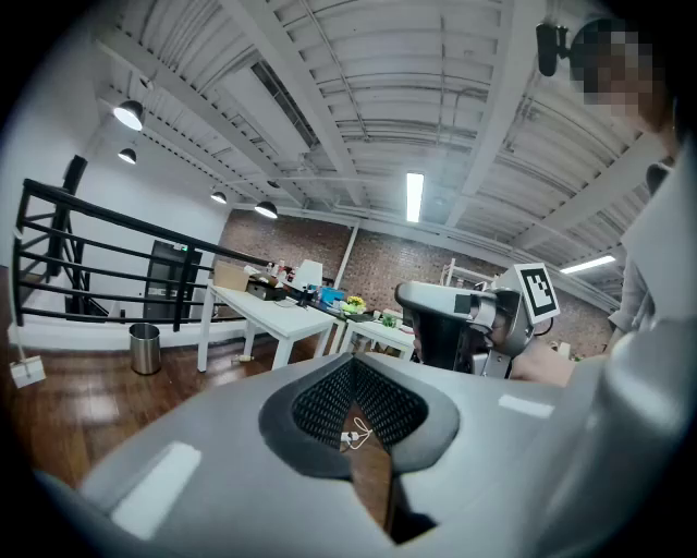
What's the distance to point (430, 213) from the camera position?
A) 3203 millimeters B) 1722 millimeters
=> A
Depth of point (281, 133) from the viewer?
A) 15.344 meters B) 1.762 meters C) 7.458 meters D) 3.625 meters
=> B
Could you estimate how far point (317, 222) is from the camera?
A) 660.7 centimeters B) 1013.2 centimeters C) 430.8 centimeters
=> C
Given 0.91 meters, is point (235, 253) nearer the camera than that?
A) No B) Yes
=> A
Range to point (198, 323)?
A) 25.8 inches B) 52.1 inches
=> B
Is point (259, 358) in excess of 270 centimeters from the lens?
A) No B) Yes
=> A
